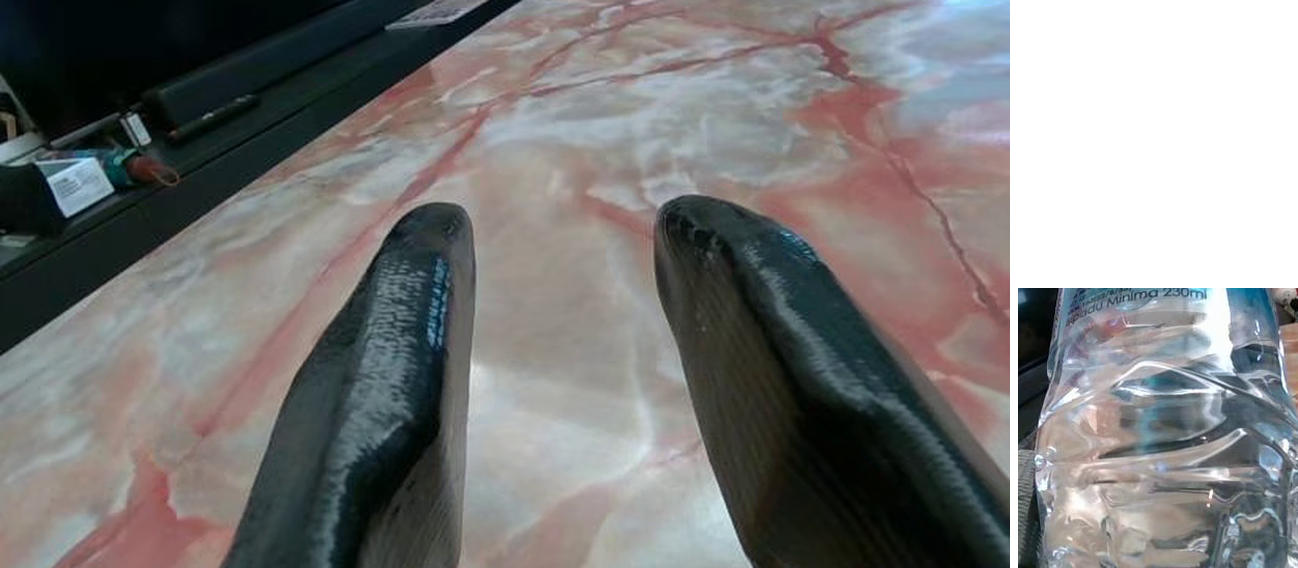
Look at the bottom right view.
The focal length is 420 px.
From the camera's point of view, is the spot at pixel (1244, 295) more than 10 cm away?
No
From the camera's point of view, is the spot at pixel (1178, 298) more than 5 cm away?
Yes
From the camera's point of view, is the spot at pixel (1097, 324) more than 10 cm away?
No
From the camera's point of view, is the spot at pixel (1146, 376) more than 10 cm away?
No
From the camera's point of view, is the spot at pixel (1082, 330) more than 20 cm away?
No
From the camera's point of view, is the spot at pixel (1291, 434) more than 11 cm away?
No
